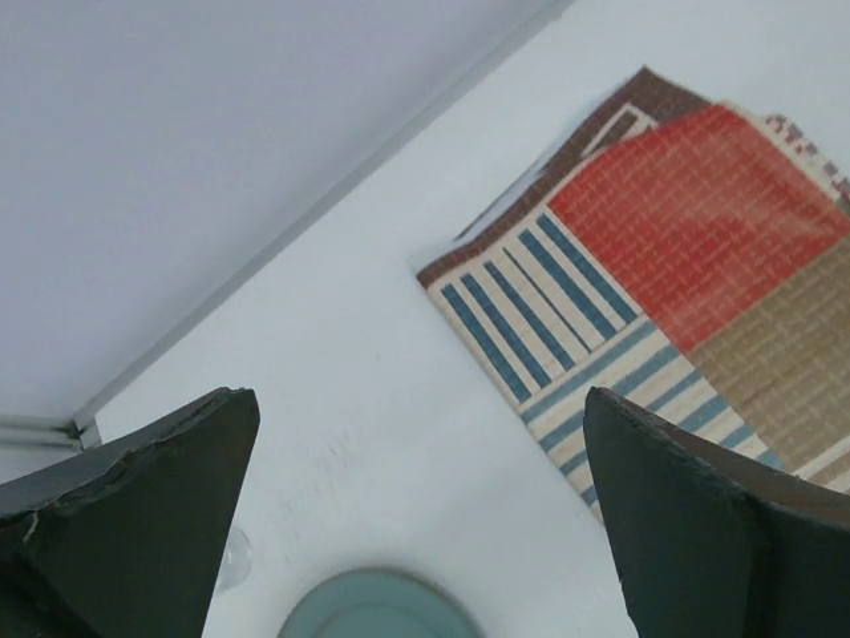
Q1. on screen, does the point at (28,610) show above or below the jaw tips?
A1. Below.

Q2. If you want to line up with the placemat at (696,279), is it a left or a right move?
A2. Right.

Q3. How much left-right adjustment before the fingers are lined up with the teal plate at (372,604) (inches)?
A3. 1.6 inches to the left.

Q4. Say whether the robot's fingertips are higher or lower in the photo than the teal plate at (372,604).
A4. Higher.

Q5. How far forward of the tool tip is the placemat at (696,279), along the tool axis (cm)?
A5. 23.6 centimetres.

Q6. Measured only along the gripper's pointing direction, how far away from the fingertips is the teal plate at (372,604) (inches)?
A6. 2.0 inches.

